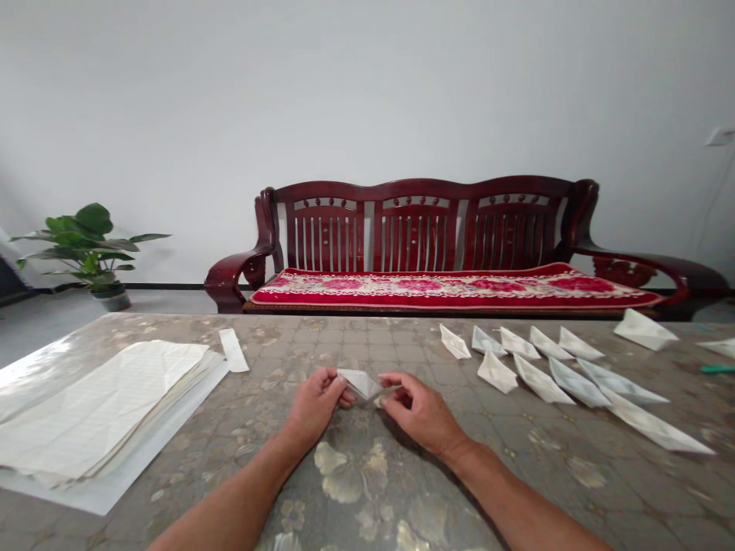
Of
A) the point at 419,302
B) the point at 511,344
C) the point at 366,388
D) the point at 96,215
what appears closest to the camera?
the point at 366,388

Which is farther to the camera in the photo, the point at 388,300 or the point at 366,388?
the point at 388,300

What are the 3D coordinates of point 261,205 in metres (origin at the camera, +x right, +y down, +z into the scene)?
(-0.579, -0.507, 1.241)

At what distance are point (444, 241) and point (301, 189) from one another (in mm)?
897

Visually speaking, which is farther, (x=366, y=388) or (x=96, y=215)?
(x=96, y=215)

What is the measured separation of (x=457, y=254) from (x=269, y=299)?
1.06 meters

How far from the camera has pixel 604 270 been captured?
1.28 meters

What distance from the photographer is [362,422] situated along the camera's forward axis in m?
0.36

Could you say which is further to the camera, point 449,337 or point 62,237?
point 62,237

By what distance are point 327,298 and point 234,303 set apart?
38.0 cm

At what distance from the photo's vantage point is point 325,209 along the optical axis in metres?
1.29

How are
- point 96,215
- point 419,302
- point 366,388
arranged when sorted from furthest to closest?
point 96,215 > point 419,302 > point 366,388

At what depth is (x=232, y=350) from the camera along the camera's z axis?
49.8 cm

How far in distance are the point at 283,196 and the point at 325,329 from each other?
1.15m

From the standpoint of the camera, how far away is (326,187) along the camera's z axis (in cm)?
129.7

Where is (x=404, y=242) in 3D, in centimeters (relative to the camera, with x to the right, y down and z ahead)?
(20.0, -24.9, 140.2)

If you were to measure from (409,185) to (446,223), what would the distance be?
1.105ft

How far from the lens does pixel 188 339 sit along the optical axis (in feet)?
1.73

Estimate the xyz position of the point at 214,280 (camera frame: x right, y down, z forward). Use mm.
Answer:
(-598, 27, 877)

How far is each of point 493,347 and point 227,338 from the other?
0.58 meters

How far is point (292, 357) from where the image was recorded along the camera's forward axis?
1.590 ft

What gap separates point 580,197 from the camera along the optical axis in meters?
1.31

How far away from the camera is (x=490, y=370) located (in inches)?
18.56
